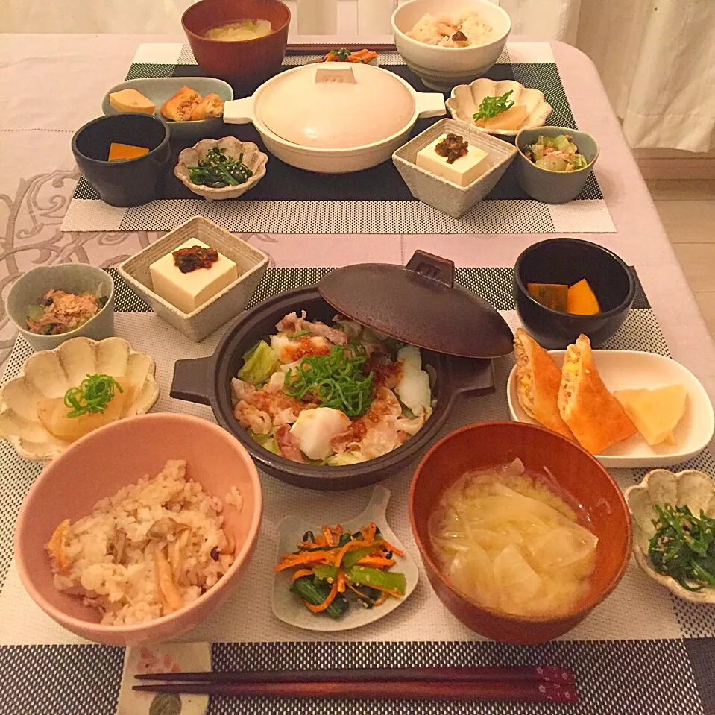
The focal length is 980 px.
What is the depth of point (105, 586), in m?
0.484
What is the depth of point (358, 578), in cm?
50.6
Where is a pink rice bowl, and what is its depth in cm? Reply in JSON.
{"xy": [115, 473], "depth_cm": 52.9}
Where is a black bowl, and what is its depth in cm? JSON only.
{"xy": [316, 476], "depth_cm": 51.6}
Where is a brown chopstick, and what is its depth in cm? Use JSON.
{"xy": [378, 689], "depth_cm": 47.7}
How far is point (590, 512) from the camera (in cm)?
50.2
